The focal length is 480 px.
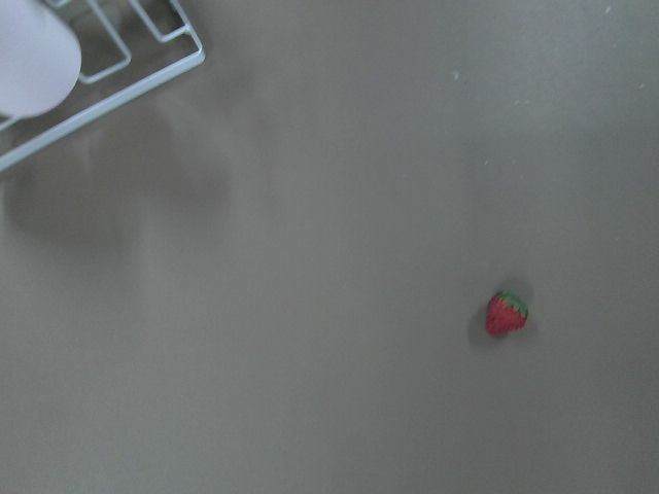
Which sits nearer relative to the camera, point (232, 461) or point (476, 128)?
point (232, 461)

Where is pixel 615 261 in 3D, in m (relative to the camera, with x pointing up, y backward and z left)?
(-0.011, -0.416, -0.248)

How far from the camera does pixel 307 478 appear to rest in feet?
1.235

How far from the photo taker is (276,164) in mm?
412

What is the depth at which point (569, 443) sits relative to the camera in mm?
391

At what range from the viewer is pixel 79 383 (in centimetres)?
37.8

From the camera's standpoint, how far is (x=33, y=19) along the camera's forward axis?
306mm

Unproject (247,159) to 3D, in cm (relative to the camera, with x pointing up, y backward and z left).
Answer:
(7.8, -41.1, 7.1)

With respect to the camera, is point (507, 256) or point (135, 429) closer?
point (135, 429)

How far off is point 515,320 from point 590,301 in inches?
3.35

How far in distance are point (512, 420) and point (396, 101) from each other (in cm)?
28.8

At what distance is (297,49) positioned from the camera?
42.7 cm

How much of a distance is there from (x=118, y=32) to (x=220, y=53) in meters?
0.090

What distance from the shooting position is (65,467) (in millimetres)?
368

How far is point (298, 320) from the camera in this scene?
394 mm

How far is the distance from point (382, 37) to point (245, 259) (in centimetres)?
23.5

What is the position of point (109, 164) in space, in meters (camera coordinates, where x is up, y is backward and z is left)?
(0.072, -0.404, 0.186)

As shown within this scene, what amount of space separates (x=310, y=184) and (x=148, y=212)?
13.7cm

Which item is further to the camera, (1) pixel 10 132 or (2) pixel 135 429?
(1) pixel 10 132

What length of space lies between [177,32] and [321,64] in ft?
0.412

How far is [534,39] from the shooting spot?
1.450ft
